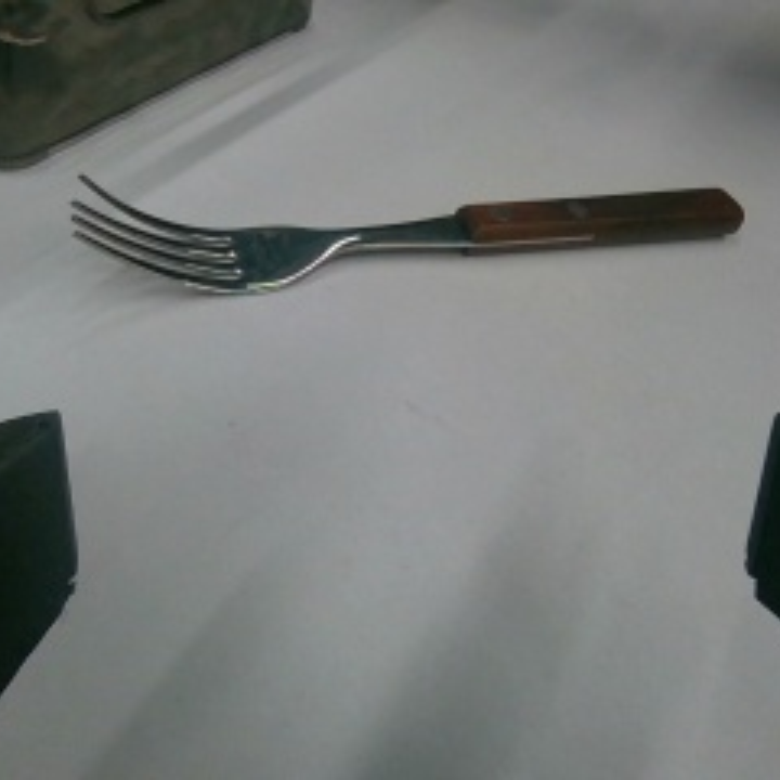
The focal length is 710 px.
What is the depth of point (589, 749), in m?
0.123
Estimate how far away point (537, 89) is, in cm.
28.1
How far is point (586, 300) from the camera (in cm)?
20.1
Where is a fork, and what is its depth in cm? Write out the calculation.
Position in the image: (388, 238)
Opposite edges: (75, 234), (618, 245)
Size in the image = √((618 - 75)² + (245 - 234)²) = 543 px
Actual size ≈ 16.0 cm
Depth = focal length · actual size / size in the image = 710 · 16.0 / 543 = 20.9 cm
